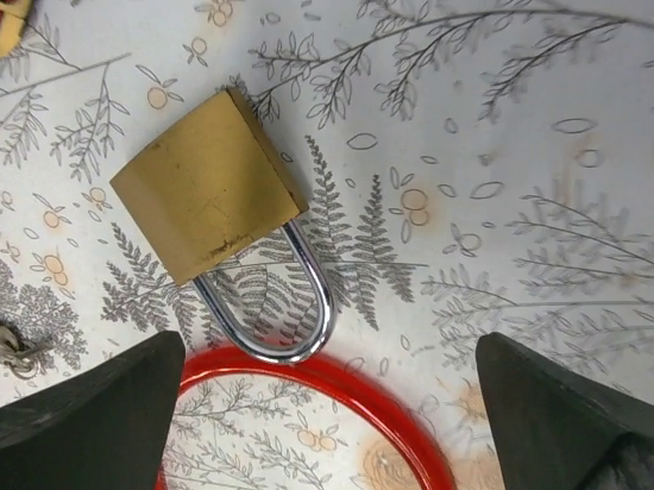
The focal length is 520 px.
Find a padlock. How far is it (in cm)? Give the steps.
Pixel: (207, 192)
Opposite edges: (169, 128), (314, 352)
Apparent span = √((314 − 169)² + (352 − 128)²) = 267 px
True span ≈ 9.8 cm
Distance from the camera = focal length × true span / apparent span = 520 × 9.8 / 267 = 19.1 cm
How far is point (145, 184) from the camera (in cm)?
19.3
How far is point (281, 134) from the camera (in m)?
0.19
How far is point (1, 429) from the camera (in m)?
0.08
